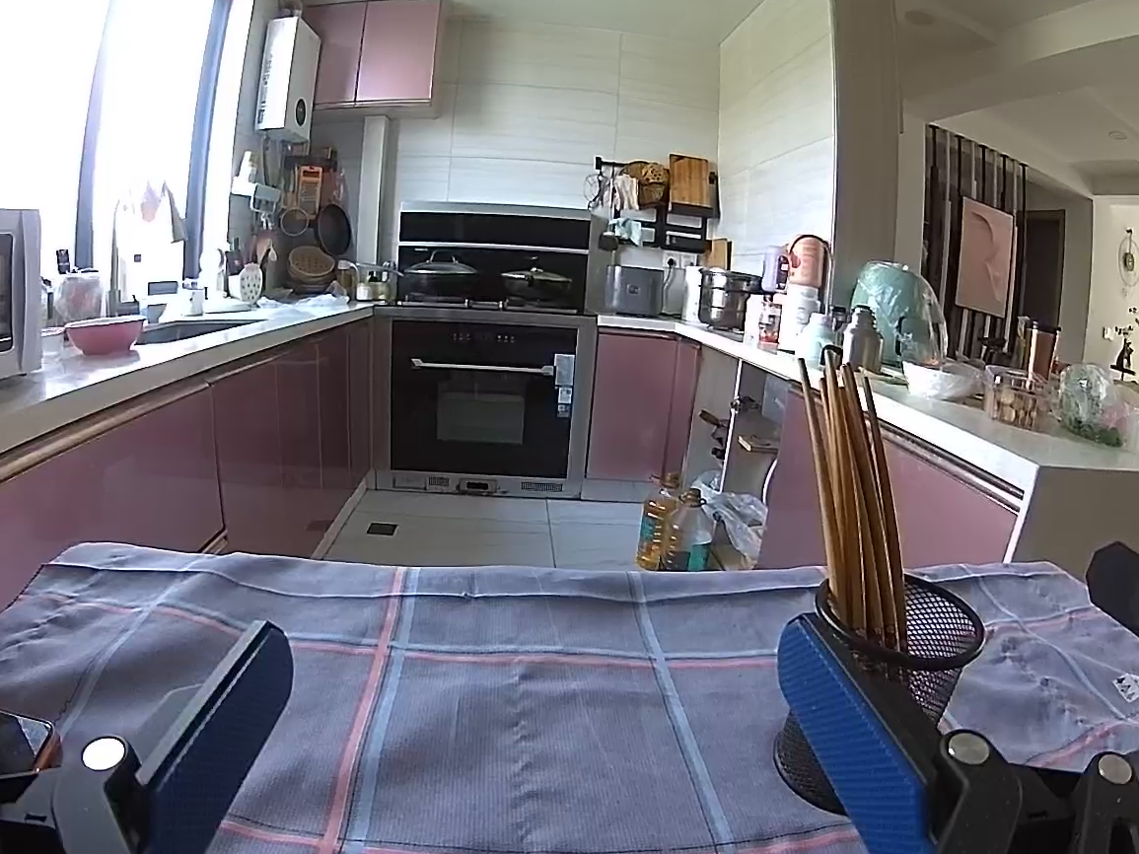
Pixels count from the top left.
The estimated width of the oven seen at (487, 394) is 2.8 ft.
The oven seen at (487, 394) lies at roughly 8.2 ft from the camera.
